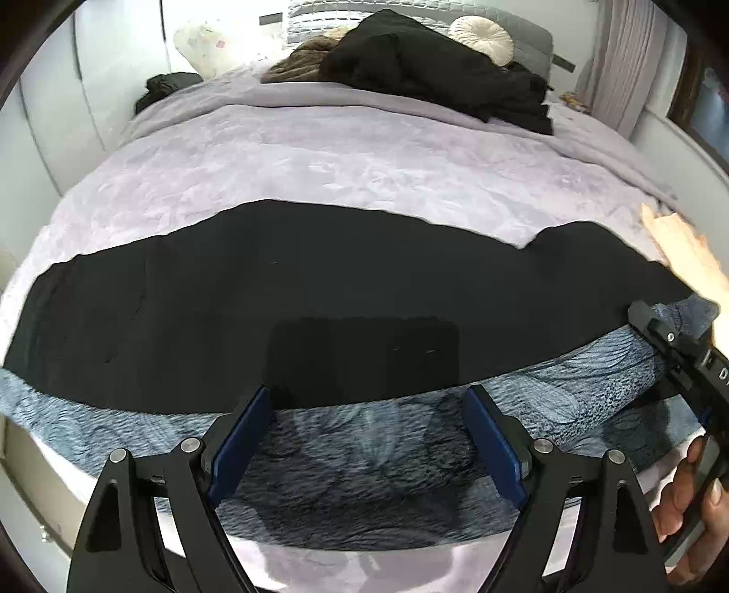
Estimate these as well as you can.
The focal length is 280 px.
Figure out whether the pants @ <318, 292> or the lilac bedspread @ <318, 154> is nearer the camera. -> The pants
